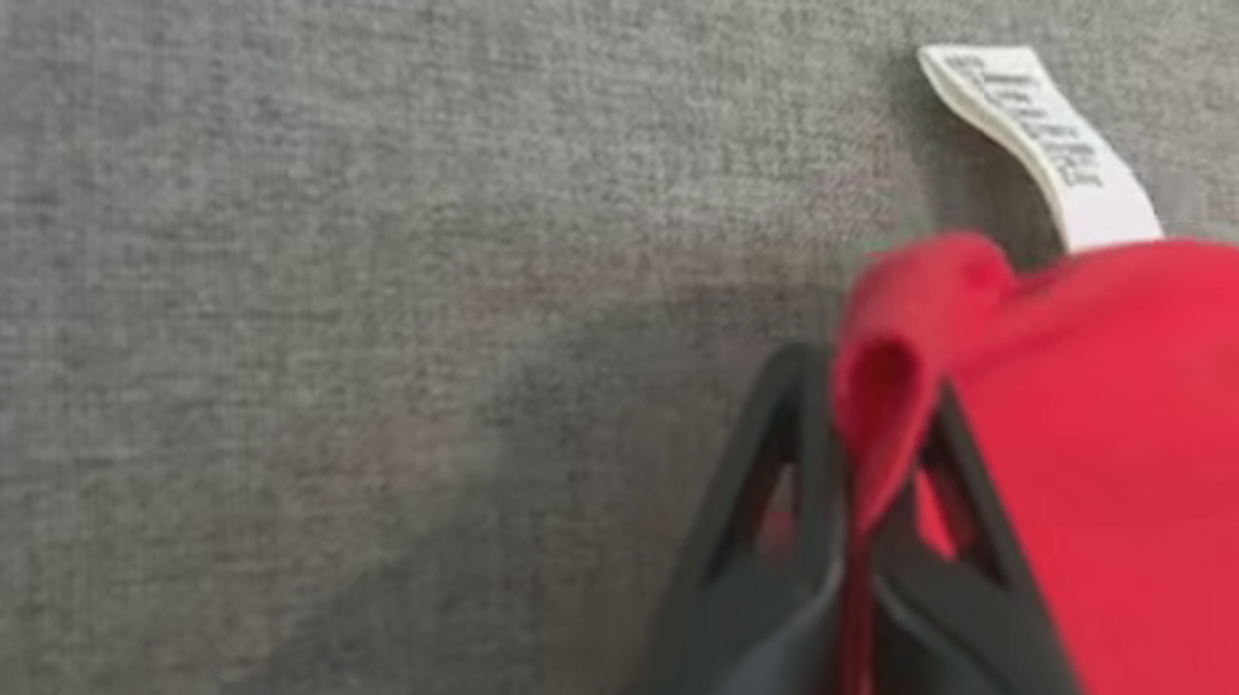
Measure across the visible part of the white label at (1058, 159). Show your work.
True size ≈ 3.1 cm
Opposite edges: (962, 45), (1128, 242)
Size in the image = sqrt((1128 - 962)^2 + (242 - 45)^2) = 258 px
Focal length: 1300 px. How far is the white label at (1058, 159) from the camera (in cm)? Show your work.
Distance = focal length * true size / size in the image = 1300 * 3.1 / 258 = 15.6 cm
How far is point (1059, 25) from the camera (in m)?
0.163
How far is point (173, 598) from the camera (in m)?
0.098
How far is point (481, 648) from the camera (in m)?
0.112
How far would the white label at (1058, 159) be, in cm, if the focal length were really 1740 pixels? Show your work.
Distance = focal length * true size / size in the image = 1740 * 3.1 / 258 = 20.9 cm
